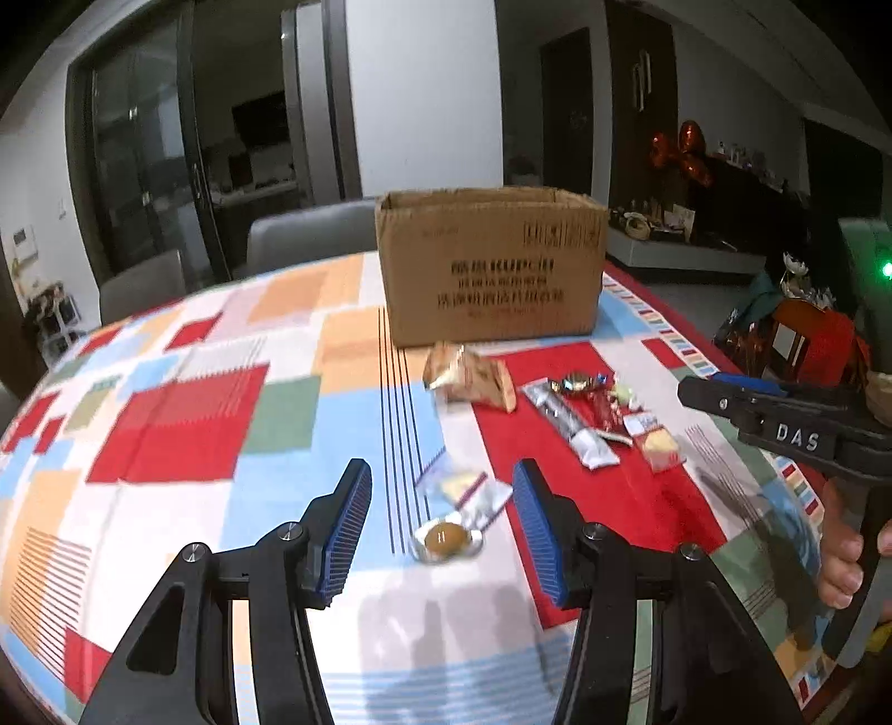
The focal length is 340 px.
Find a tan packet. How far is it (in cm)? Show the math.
Pixel: (466, 376)
Opposite edges: (467, 401), (476, 354)
Apparent size = √((476 − 467)² + (401 − 354)²) = 48 px
True size ≈ 4.1 cm
Depth = focal length × true size ÷ apparent size = 340 × 4.1 ÷ 48 = 29.0 cm
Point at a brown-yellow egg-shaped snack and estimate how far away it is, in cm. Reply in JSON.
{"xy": [444, 540], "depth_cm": 19.5}
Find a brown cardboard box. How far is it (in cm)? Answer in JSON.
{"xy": [506, 262], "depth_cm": 31.7}
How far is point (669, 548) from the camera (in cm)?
17.8
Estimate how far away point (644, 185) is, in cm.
197.5
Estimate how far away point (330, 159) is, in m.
1.198
